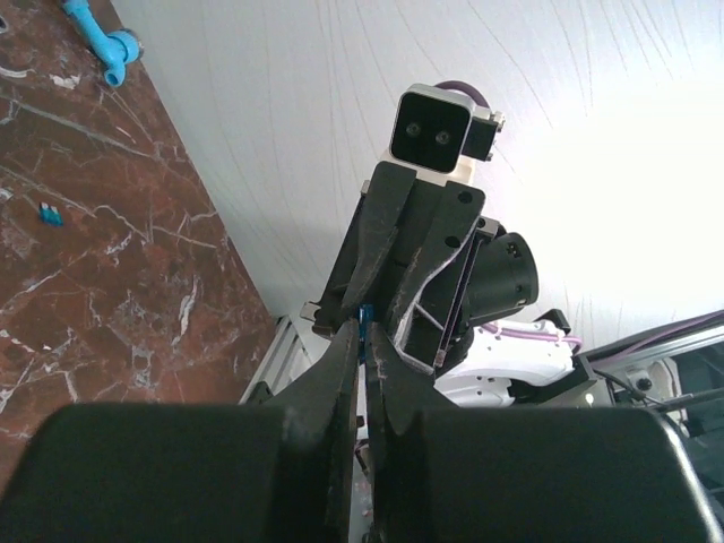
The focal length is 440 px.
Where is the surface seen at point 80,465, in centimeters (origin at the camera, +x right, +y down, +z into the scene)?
(-2.0, 1.4, 3.1)

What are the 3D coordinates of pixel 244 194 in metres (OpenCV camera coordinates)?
(-0.198, -0.132, 0.738)

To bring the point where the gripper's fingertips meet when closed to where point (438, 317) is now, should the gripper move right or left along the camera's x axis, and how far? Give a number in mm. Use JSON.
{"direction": "right", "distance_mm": 43}

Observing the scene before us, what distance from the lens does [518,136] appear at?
0.69 m

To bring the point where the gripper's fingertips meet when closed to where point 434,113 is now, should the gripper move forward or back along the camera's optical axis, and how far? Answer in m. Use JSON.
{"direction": "forward", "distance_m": 0.096}

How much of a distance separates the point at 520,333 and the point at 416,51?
449 mm

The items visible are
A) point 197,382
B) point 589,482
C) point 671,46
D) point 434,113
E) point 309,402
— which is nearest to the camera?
point 589,482

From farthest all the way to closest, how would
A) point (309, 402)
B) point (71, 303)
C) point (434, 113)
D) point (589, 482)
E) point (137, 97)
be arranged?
point (137, 97) > point (71, 303) > point (434, 113) > point (309, 402) > point (589, 482)

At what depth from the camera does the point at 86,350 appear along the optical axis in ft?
1.23

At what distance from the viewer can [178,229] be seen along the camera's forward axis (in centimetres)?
57.8

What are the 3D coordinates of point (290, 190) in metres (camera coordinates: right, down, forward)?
(-0.122, -0.137, 0.739)

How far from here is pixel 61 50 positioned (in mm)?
481

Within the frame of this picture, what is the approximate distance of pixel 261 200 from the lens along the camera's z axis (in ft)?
2.44

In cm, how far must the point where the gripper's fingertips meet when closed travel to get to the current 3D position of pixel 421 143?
14.7

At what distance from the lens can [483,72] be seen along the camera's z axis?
0.66 metres

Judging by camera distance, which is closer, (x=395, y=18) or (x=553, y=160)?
(x=395, y=18)

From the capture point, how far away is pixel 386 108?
2.254 ft

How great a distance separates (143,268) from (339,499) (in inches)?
19.15

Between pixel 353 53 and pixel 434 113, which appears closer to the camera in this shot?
pixel 434 113

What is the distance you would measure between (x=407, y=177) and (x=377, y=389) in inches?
6.44

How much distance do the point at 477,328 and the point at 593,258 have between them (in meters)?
0.46

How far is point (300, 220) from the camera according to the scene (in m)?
0.76

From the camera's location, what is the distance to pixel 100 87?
52.4 cm

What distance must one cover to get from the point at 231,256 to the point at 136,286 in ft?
0.78

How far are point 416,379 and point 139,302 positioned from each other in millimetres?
440

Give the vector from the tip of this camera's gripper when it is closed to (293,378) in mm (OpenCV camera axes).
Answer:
(-111, 159, 592)
